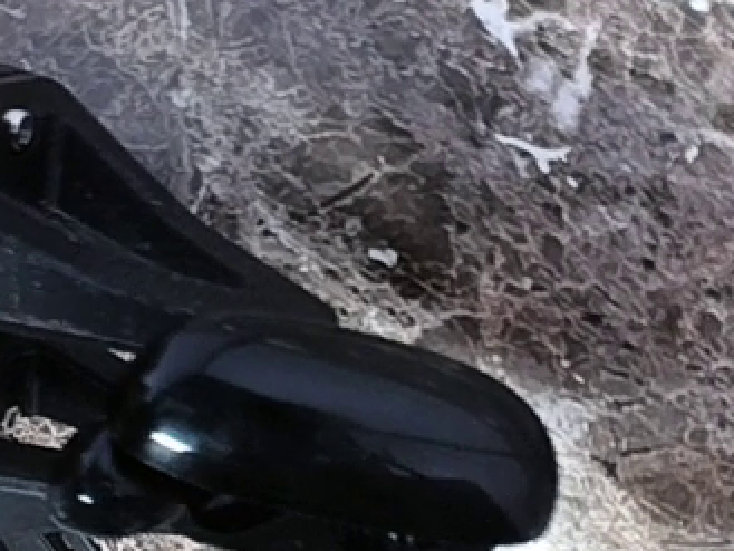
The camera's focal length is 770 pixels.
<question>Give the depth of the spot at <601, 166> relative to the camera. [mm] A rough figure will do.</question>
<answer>about 169 mm</answer>
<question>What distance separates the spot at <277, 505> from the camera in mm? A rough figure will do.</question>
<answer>about 83 mm</answer>
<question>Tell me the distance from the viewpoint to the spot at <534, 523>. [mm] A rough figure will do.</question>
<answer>about 80 mm</answer>
